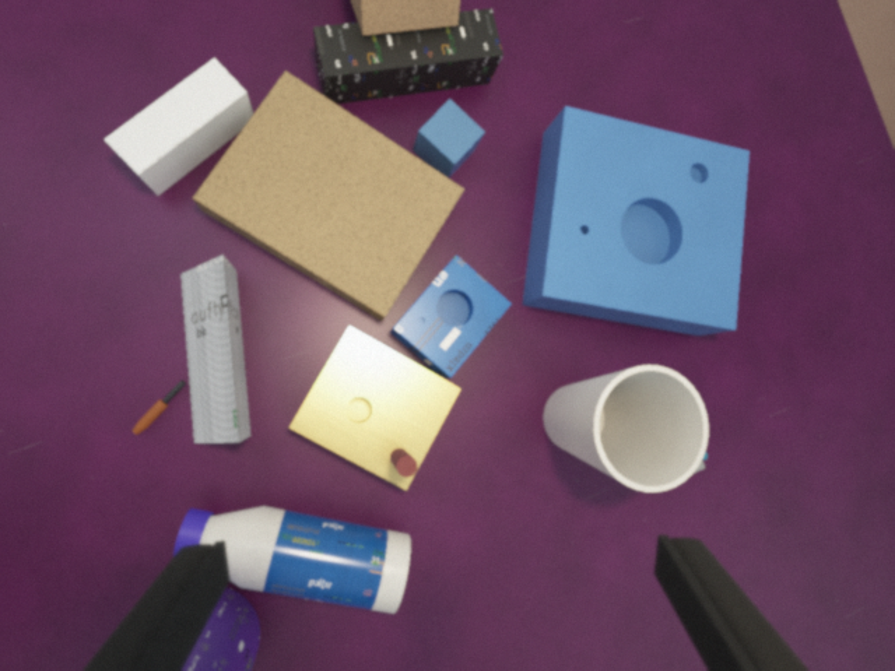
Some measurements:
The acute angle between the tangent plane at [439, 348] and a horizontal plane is 0 deg.
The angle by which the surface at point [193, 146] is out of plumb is 0 deg.
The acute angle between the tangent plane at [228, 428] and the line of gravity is 38 deg.
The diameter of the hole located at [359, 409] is 1.7 cm.
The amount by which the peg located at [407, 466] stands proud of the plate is 4.4 cm.
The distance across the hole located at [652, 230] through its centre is 4.9 cm.
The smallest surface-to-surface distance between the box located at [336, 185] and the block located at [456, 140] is 0.8 cm.
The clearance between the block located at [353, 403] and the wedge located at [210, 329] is 2.7 cm.
